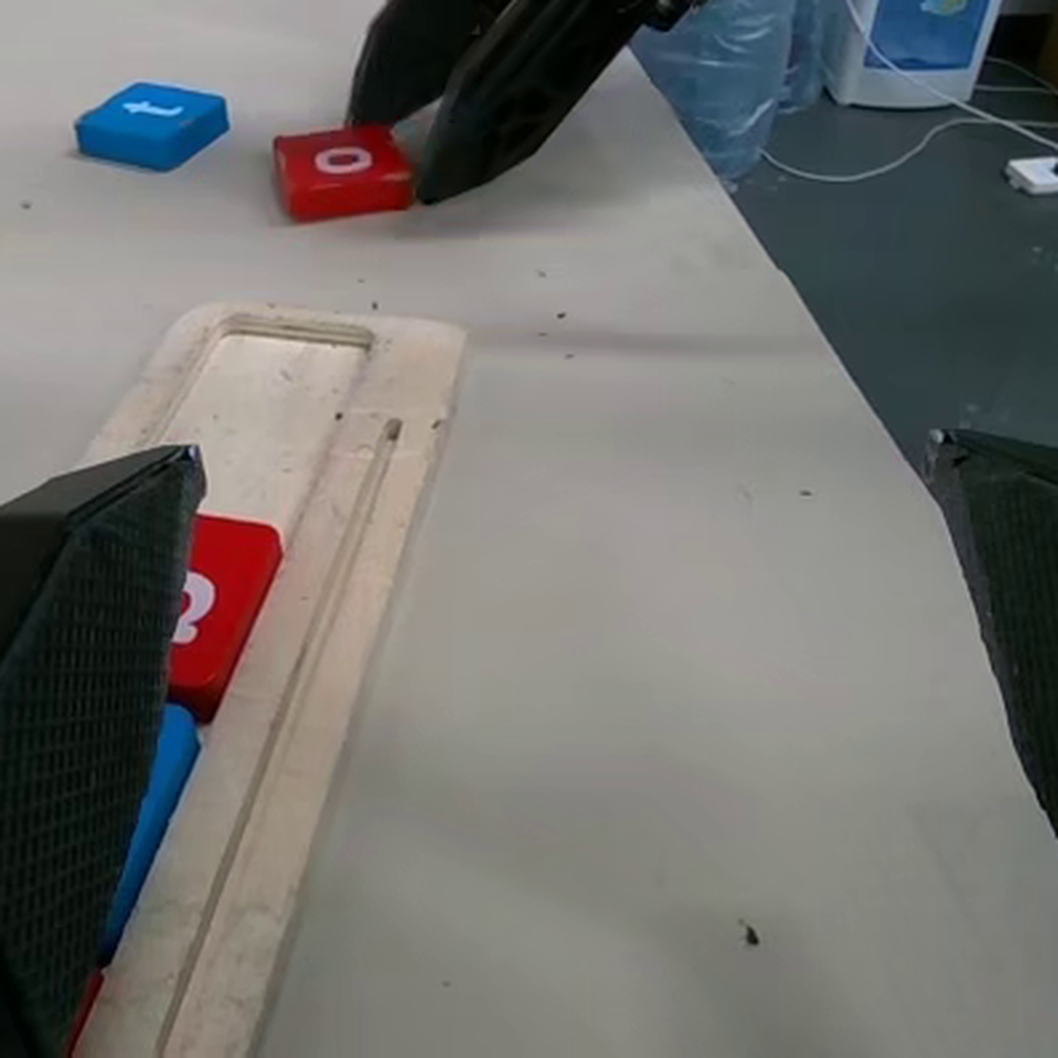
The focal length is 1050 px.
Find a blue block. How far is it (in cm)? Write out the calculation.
Pixel: (150, 126)
Endpoints: (87, 114), (216, 138)
Span in the image = √((216 − 87)² + (138 − 114)²) = 131 px
Physical span ≈ 3.4 cm
Depth = focal length × physical span / span in the image = 1050 × 3.4 / 131 = 27.3 cm
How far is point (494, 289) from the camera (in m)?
0.221
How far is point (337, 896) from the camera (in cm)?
12.2
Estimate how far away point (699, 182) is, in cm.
25.1
